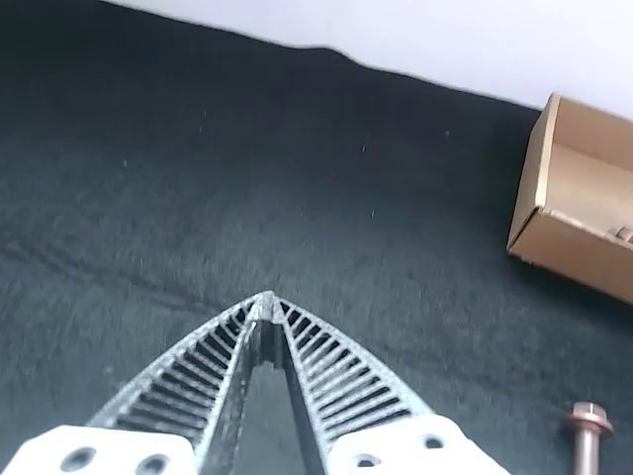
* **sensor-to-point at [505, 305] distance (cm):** 24
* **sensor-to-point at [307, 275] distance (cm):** 23
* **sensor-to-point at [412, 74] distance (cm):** 38
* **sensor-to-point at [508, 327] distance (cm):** 23
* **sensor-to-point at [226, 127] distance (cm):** 29
